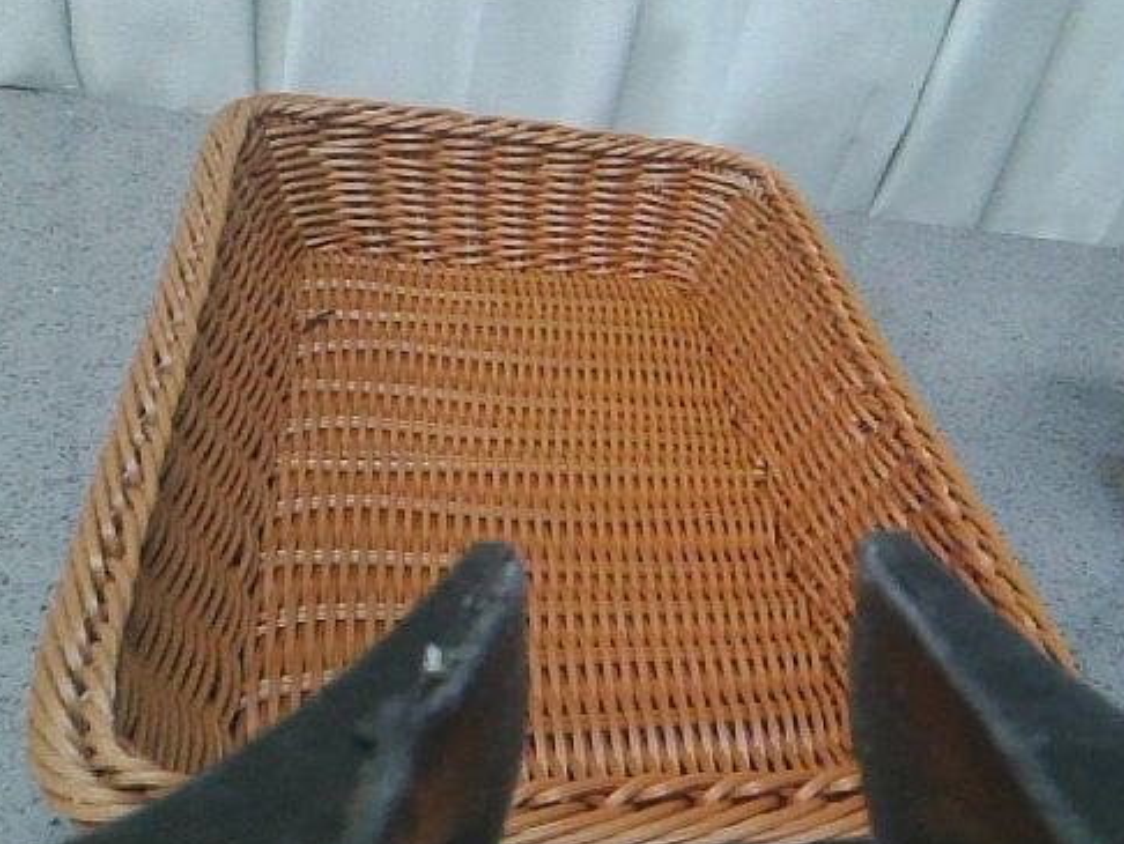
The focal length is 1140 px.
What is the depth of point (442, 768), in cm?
7.8
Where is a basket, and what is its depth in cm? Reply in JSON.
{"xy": [442, 334], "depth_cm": 44.7}
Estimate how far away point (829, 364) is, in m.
0.420
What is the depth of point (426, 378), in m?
0.424
